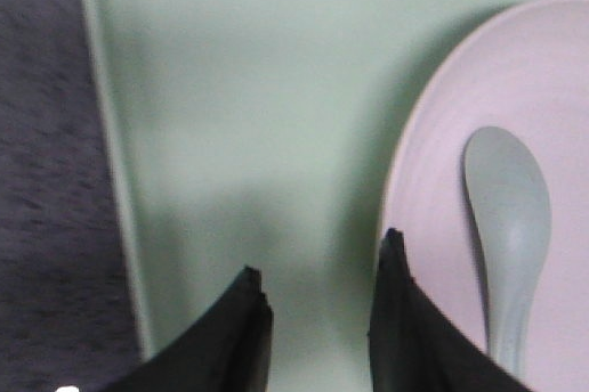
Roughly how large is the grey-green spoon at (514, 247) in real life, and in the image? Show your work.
Real size ≈ 8.2 cm
Edges: (498, 128), (526, 331)
Size in pixels = √((526 − 498)² + (331 − 128)²) = 205 px
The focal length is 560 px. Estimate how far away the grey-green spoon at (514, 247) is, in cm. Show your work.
Distance from the camera = focal length × real size ÷ size in pixels = 560 × 8.2 ÷ 205 = 22.4 cm
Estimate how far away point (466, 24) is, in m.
0.232
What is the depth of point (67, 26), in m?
0.171
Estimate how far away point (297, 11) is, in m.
0.201
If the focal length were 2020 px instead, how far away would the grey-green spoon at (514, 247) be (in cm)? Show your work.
Distance from the camera = focal length × real size ÷ size in pixels = 2020 × 8.2 ÷ 205 = 80.8 cm
